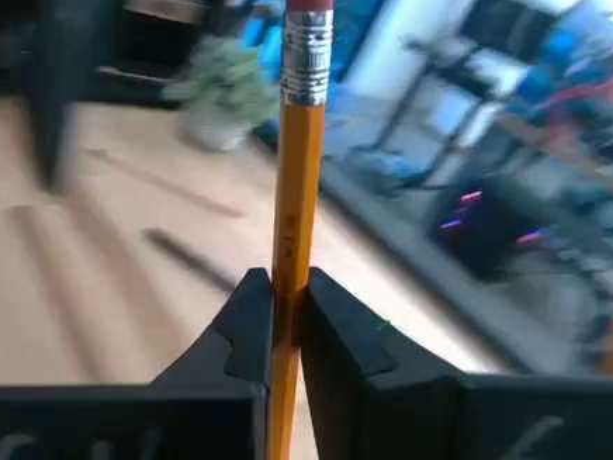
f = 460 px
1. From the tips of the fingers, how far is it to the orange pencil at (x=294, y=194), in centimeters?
3.1
